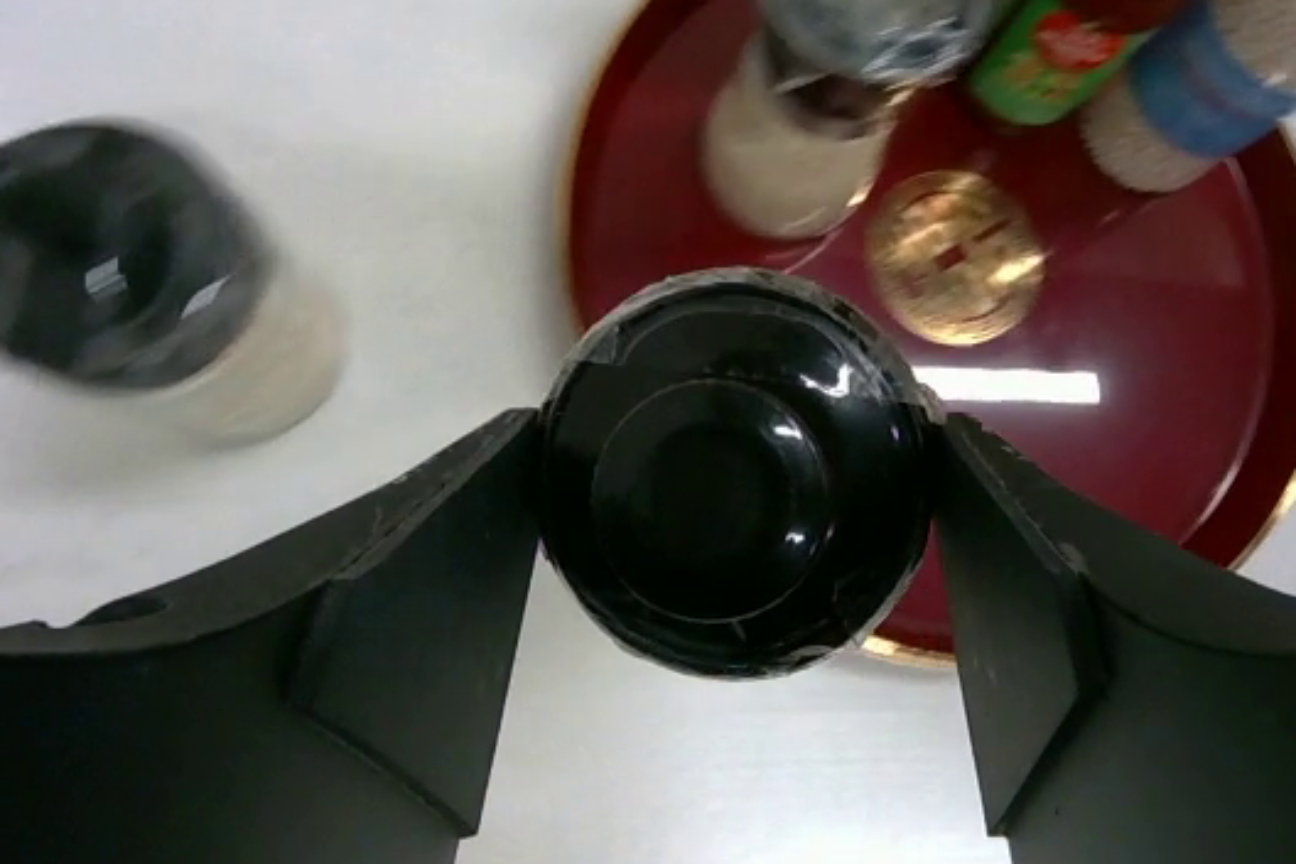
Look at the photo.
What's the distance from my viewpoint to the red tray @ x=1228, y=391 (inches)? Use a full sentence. Measured from the camera, the red tray @ x=1228, y=391 is 14.9 inches away.
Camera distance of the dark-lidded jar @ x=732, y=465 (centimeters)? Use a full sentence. The range from the camera to the dark-lidded jar @ x=732, y=465 is 12.6 centimeters.
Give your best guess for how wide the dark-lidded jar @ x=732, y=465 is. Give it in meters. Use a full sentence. A gripper closing on the dark-lidded jar @ x=732, y=465 needs an opening of about 0.056 meters.
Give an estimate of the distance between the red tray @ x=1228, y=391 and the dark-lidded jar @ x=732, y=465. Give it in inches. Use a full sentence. The direct distance between the red tray @ x=1228, y=391 and the dark-lidded jar @ x=732, y=465 works out to 12.4 inches.
